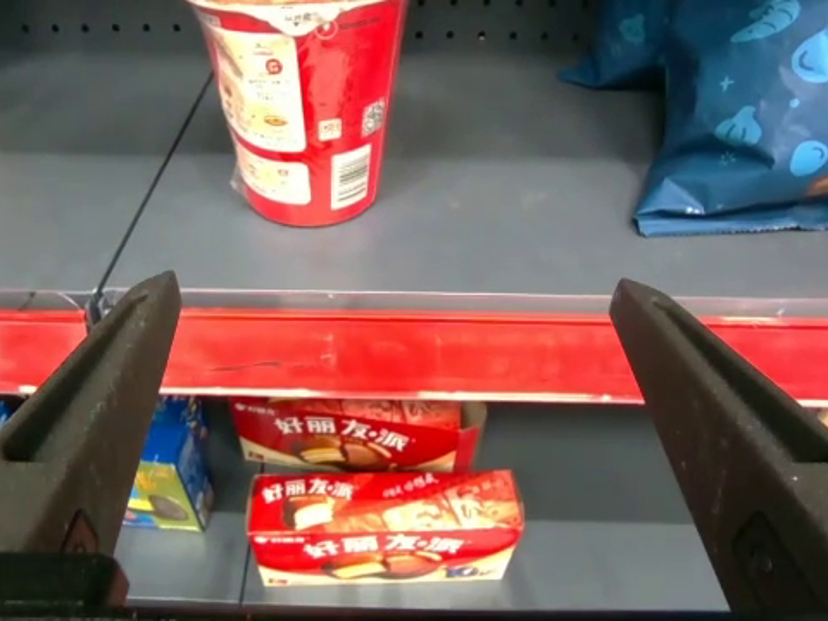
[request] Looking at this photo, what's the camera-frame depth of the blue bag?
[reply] 245 millimetres.
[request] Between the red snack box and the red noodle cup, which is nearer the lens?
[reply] The red noodle cup.
